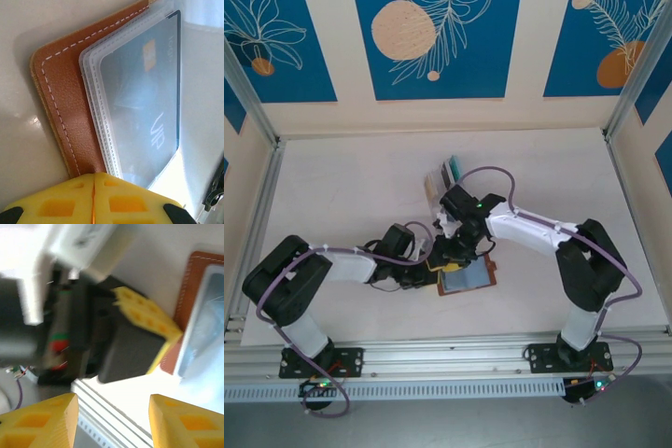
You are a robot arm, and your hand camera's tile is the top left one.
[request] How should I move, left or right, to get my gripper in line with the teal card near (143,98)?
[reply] right
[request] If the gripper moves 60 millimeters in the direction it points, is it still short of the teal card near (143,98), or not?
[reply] no
